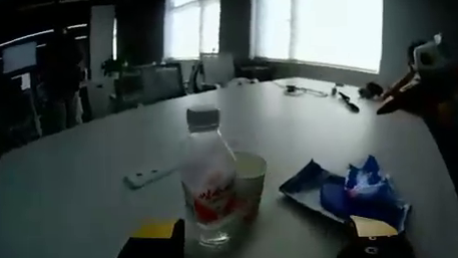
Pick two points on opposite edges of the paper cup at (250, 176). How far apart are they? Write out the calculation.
Actual span ≈ 9.5 cm
Edge pixels: (249, 153), (253, 218)
Span in pixels = sqrt((253 - 249)^2 + (218 - 153)^2) = 65 px
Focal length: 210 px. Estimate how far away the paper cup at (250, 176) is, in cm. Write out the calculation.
Depth = focal length * actual span / span in pixels = 210 * 9.5 / 65 = 30.7 cm
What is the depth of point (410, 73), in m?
1.014
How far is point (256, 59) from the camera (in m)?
2.789
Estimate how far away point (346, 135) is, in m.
0.621
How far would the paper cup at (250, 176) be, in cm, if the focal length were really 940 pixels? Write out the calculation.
Depth = focal length * actual span / span in pixels = 940 * 9.5 / 65 = 137.4 cm
